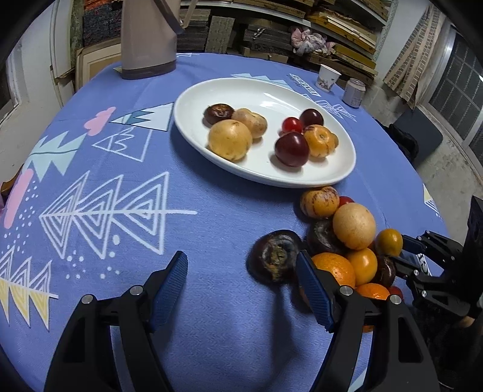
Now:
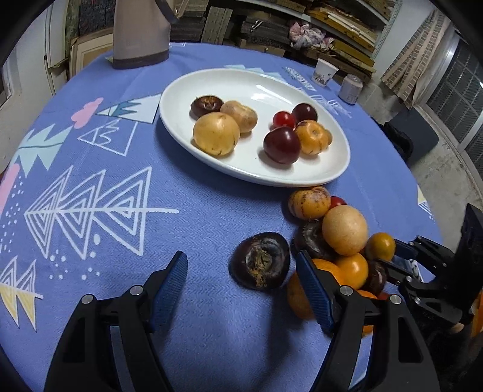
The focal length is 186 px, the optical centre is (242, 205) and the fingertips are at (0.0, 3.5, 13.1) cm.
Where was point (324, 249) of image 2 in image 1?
[335, 244]
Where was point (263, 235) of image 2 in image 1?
[278, 232]
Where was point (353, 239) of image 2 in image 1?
[362, 233]
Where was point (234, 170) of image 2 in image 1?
[249, 172]
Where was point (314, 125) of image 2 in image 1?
[321, 129]
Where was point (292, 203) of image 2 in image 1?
[303, 203]
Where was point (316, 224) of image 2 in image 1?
[327, 222]
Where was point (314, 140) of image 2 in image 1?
[322, 143]
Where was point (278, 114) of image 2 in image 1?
[286, 120]
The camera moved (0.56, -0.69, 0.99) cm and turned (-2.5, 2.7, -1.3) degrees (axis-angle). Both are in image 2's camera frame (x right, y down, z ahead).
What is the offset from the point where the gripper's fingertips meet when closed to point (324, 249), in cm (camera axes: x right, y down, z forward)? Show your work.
Same point in image 1: (335, 244)
Lens distortion: significant, but it mostly cancels in the depth
Corrected for the turn = (335, 244) rotated by (2.5, -2.7, 1.3) degrees = (323, 237)
Shift in y = 237 - 249 = -12 px
Pixels from centre = 237 - 205 = 32 px
Depth = (focal length * move down - pixels from centre * move ahead) / shift = (186 * (-0.69) - 32 * 0.99) / (-12) = (-128.34 - 31.68) / (-12) = -160.02 / (-12) = 13.3 cm
Right of the camera ~ 6.5 cm
Down from the camera ~ 3.4 cm
From the fingertips = (right, down, depth) - fingertips = (6.5, 3.4, 13.3) - (0.0, 3.5, 13.1) = (6.5, -0.1, 0.2) cm
Would the fingertips close on that exact spot? no
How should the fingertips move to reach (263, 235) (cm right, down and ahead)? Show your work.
Same point in image 1: (278, 232)
Lens distortion: small
Corrected for the turn = (278, 232) rotated by (2.5, -2.7, 1.3) degrees = (268, 224)
Shift in y = 224 - 235 = -11 px
Pixels from centre = 224 - 205 = 19 px
Depth = (focal length * move down - pixels from centre * move ahead) / shift = (186 * (-0.69) - 19 * 0.99) / (-11) = (-128.34 - 18.81) / (-11) = -147.15 / (-11) = 13.4 cm
Right of the camera = (x - centre x) * depth / focal length = (263 - 242) * 13.4 / 186 = 1.5 cm
Down from the camera = (y - centre y) * depth / focal length = (235 - 205) * 13.4 / 186 = 2.2 cm
From the fingertips = (right, down, depth) - fingertips = (1.5, 2.2, 13.4) - (0.0, 3.5, 13.1) = (1.5, -1.3, 0.3) cm
Would the fingertips close on that exact spot? maybe
